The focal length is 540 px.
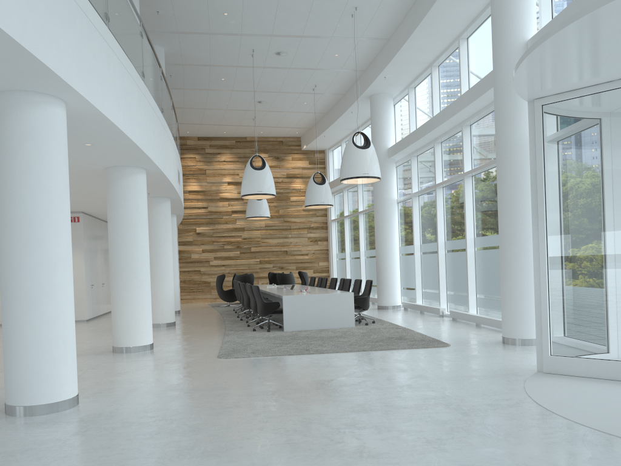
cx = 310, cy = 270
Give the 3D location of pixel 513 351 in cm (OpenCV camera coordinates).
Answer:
(292, 116, 771)

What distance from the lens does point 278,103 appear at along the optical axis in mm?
17686

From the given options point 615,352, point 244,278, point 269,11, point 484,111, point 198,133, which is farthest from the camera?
point 198,133

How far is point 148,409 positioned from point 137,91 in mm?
4681

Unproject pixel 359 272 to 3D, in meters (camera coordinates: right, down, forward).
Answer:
(1.81, 0.07, 19.96)

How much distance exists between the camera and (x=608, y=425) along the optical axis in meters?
4.17

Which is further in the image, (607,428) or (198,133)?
(198,133)

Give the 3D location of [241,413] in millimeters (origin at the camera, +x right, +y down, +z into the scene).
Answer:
(-632, 1315, 4941)

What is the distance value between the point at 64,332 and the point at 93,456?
1.79m

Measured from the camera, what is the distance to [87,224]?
51.2 feet

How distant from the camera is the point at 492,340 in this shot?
345 inches

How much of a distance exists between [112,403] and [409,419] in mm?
3035

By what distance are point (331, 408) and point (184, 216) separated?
17742 mm

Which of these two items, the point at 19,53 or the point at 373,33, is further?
the point at 373,33

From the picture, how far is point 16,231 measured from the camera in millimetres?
5109

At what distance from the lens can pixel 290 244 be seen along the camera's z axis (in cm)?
2235

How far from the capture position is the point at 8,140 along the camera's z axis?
5104 millimetres

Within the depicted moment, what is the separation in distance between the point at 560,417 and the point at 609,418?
366mm

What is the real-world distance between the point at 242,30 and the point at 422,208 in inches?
249

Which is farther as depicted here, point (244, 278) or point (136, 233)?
point (244, 278)

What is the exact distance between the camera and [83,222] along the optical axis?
1515 cm

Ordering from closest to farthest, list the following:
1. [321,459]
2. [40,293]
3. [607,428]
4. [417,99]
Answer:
[321,459]
[607,428]
[40,293]
[417,99]

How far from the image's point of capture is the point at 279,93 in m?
16.7
